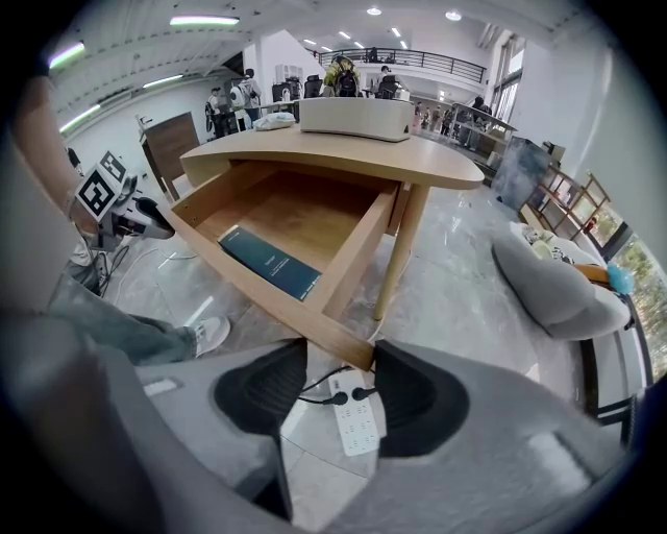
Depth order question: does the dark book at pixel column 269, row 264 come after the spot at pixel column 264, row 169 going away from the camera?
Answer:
no
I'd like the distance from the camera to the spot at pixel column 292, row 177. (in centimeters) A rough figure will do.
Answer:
Looks like 35cm.
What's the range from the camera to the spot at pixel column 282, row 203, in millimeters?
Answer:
About 240mm.
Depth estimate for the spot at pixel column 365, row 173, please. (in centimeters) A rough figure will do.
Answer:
Maybe 18cm.
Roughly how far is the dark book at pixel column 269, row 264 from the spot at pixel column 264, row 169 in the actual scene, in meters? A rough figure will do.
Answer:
0.33m or so.
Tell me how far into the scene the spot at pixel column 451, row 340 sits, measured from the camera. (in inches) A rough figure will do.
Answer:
It's about 18in away.
